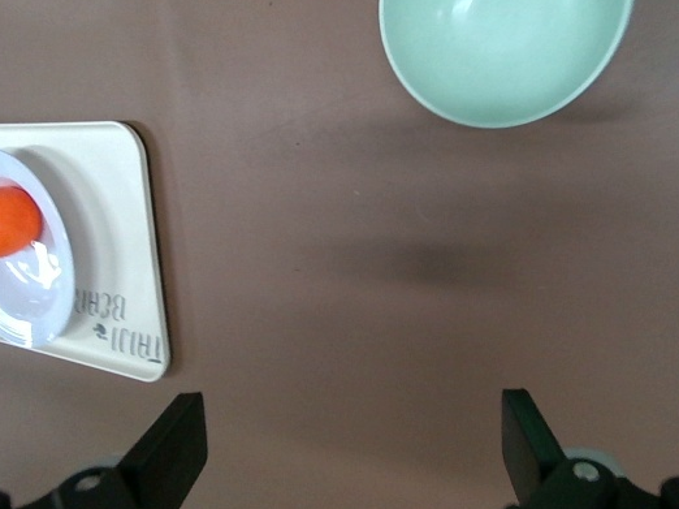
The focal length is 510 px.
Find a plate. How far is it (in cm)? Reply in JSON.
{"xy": [22, 290], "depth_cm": 59.6}
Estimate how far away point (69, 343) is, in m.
0.576
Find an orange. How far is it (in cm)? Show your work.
Pixel: (4, 218)
Edges: (5, 186), (5, 255)
Apparent span = 255 - 186 = 69 px
Actual span ≈ 7.2 cm
Depth = focal length * actual span / apparent span = 510 * 7.2 / 69 = 53.2 cm
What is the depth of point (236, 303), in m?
0.463
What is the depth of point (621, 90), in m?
0.301
